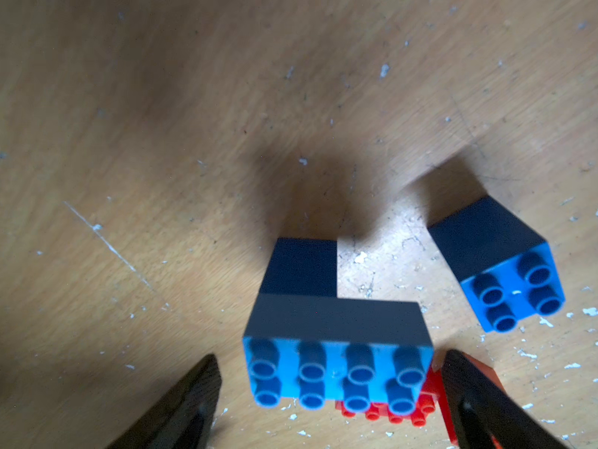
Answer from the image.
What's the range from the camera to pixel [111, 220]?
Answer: Approximately 0.141 m
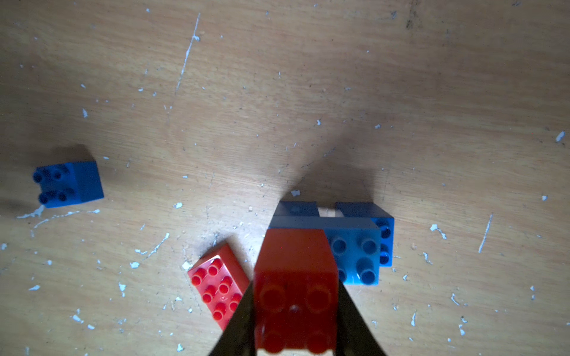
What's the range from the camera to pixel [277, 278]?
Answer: Approximately 0.072 m
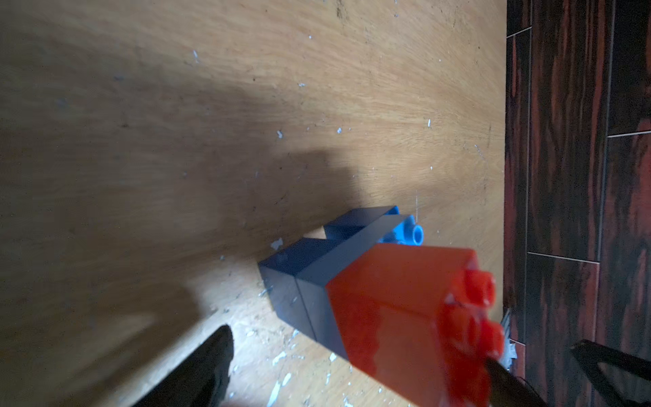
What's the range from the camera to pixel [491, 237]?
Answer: Approximately 0.465 m
